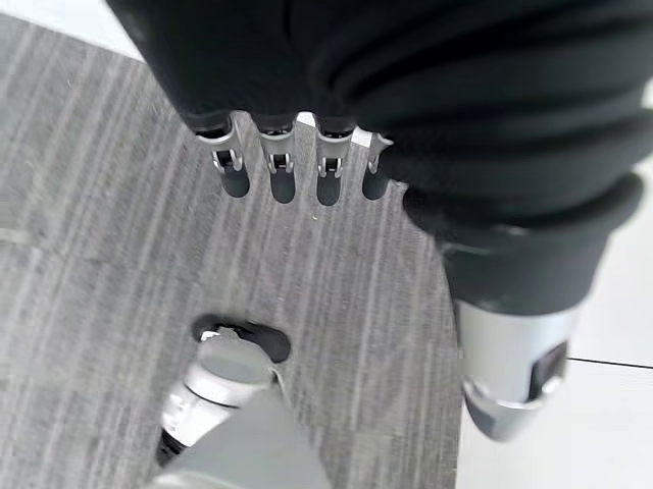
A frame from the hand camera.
For this image, determine the depth of the spot at pixel 241,57.
a. 31 millimetres b. 66 millimetres
Answer: b. 66 millimetres
Straight-line distance, the spot at pixel 200,392 to the spot at pixel 112,111?
a. 1114 millimetres b. 302 millimetres c. 2141 millimetres d. 580 millimetres
Answer: d. 580 millimetres
What's the range from the camera to the spot at pixel 53,94?
a. 557 millimetres b. 972 millimetres
Answer: a. 557 millimetres
The spot at pixel 112,111 is how far from the camera?
a. 353 millimetres b. 954 millimetres c. 1568 millimetres d. 581 millimetres
Answer: d. 581 millimetres
is the spot at pixel 200,392 behind the spot at pixel 44,15 depth-wise
a. No b. Yes
Answer: a. No
How far off is the spot at pixel 304,333 from whoever took this picture?
a. 1159 millimetres b. 621 millimetres
Answer: b. 621 millimetres
The spot at pixel 44,15 and the spot at pixel 73,72: distance?
a. 50 millimetres b. 219 millimetres c. 105 millimetres
Answer: c. 105 millimetres
Estimate how far from the lens the spot at pixel 73,72 is.
a. 571 millimetres b. 262 millimetres
Answer: a. 571 millimetres
